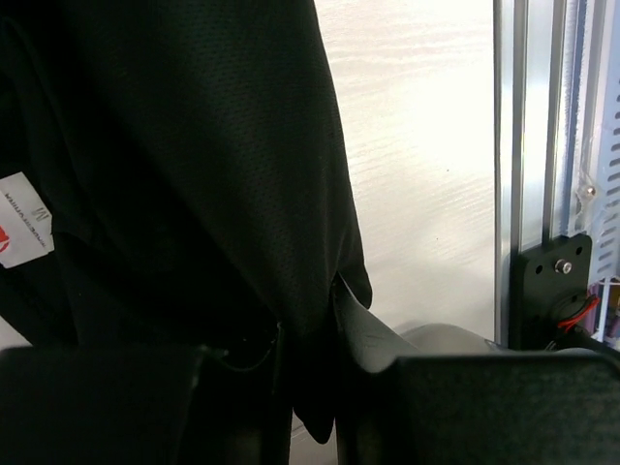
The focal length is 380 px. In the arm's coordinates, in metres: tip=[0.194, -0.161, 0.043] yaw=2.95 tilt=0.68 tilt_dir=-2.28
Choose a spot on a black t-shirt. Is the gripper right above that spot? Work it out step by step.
Black t-shirt: pixel (194, 145)
Where the gripper would land: (280, 249)
Gap right in the picture: about -0.041 m
Gap up in the picture: about 0.054 m
Picture right, in the arm's axes = (cos(yaw), sin(yaw)) = (cos(2.95), sin(2.95)) = (-0.982, 0.190)
Picture up, in the arm's axes = (-sin(yaw), cos(yaw)) = (-0.190, -0.982)
Move = gap right * picture right + gap up * picture up = -0.041 * (-0.982, 0.190) + 0.054 * (-0.190, -0.982) = (0.030, -0.061) m
Target = tip + move = (0.194, -0.161) + (0.030, -0.061) = (0.224, -0.222) m
Length of the move = sqrt(0.030^2 + (-0.061)^2) = 0.068 m
Lined up (within 0.02 m)? 0.068 >= 0.02, so no
